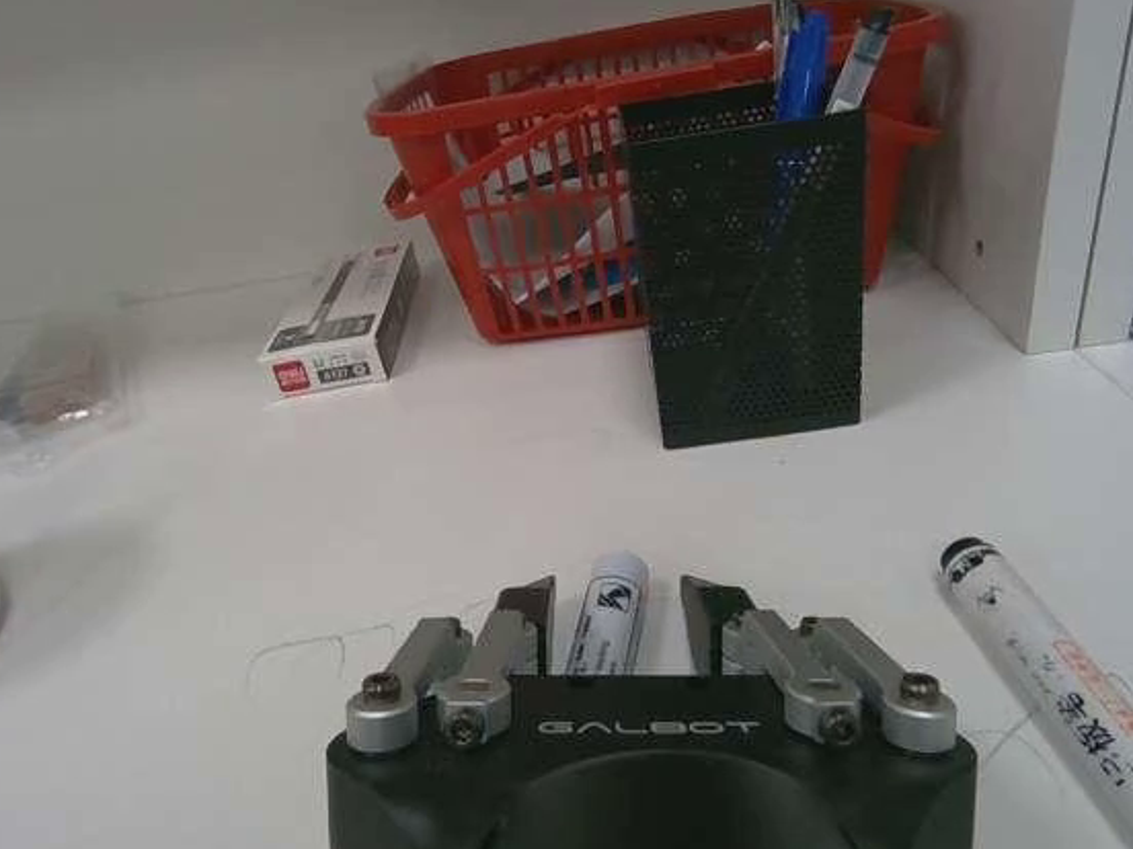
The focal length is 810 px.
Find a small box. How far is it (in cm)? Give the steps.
Pixel: (339, 316)
Edge pixels: (271, 333), (407, 308)
Size in pixels = sqrt((407 - 271)**2 + (333 - 308)**2) = 138 px
Actual size ~ 7.0 cm
Depth = focal length * actual size / size in pixels = 810 * 7.0 / 138 = 41.1 cm
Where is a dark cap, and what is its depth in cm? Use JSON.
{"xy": [961, 546], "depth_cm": 20.8}
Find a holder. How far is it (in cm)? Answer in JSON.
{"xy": [756, 273], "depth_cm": 26.1}
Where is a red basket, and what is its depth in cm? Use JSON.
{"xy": [553, 173], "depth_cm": 33.0}
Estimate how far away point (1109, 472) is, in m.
0.24
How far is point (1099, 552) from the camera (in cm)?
21.7
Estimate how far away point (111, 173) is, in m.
0.51
